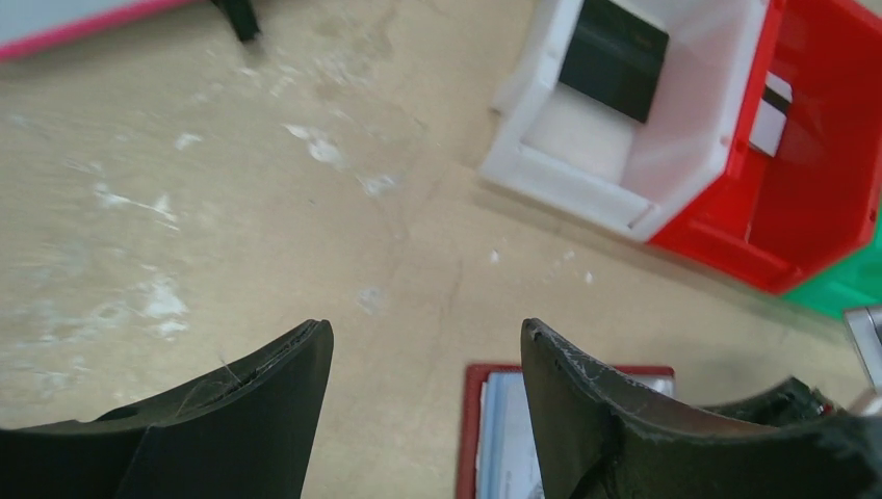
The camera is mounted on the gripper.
For the next grasp on the pale card at [771, 119], shift left or shift right?
Right!
How far away is the white bin at [582, 187] from the hand's fingertips?
The white bin at [582, 187] is 6.2 inches away.
Is the green bin at [847, 286] less than 7 inches from where the fingers end?
no
How much does the wrist need to advance for the fingertips to be even with the red bin at [822, 156]?
Close to 7.1 inches.
Give me the fingertip distance to the card holder at [500, 426].
Distance is 6.5 inches.
Robot, is the pink-edged whiteboard at [63, 35] under 4 inches from your finger tips?
no
Are my fingertips within 22 inches of the black card at [615, 57]?
yes
